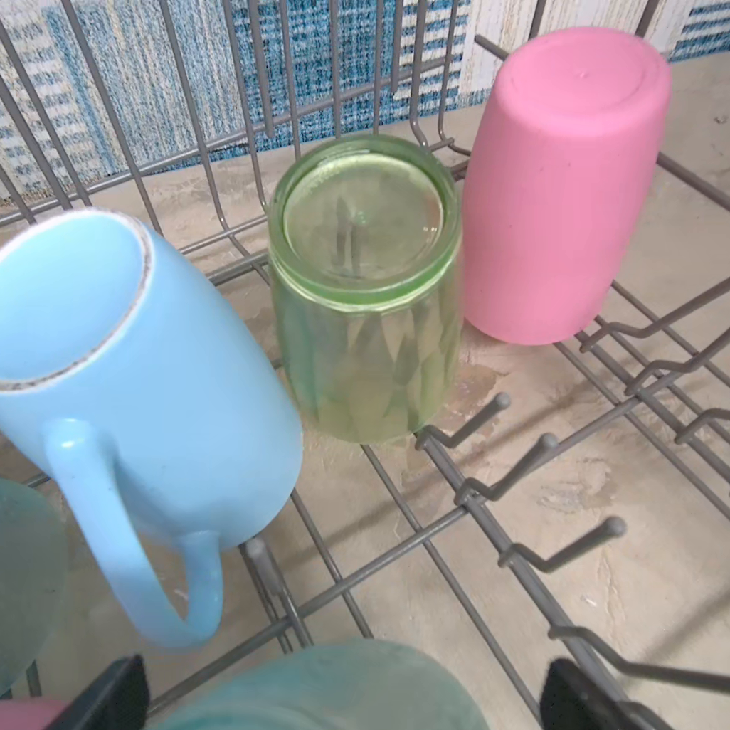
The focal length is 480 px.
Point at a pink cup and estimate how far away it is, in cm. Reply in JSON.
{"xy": [570, 131], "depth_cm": 16.0}
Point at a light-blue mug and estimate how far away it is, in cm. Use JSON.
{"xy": [119, 371], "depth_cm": 11.6}
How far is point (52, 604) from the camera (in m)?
0.175
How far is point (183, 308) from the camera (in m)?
0.128
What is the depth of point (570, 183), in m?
0.171
